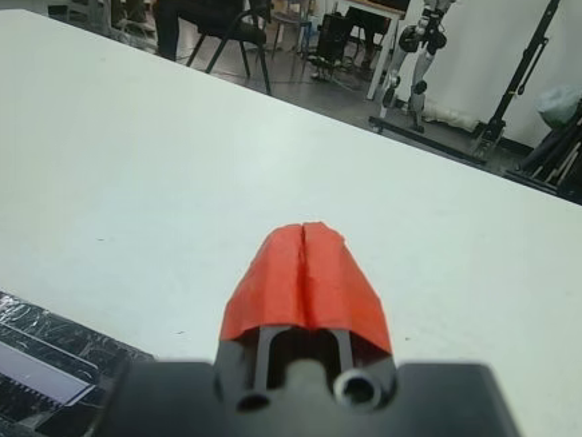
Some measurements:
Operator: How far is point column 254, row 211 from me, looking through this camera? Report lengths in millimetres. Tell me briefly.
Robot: 377 mm or so.
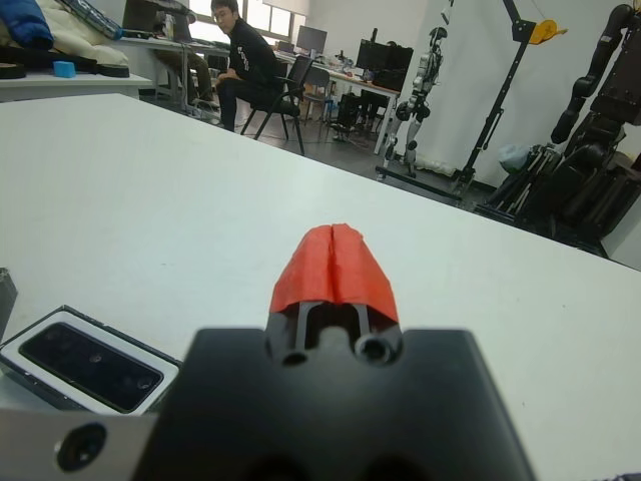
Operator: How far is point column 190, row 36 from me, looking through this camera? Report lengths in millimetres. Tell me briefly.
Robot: 3009 mm or so.
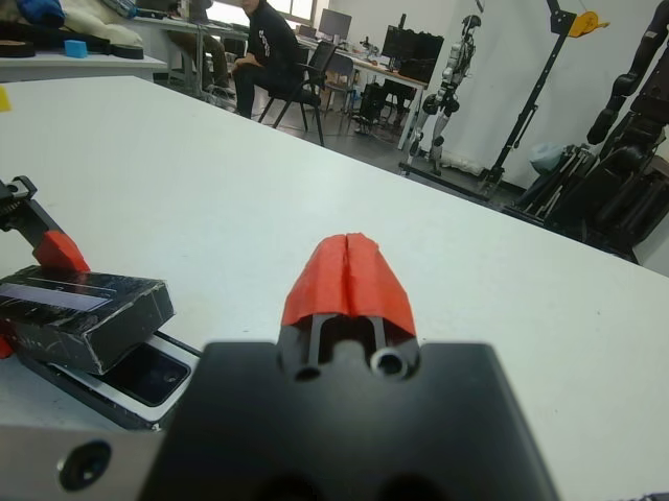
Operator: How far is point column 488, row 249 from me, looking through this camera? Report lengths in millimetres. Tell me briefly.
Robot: 453 mm or so.
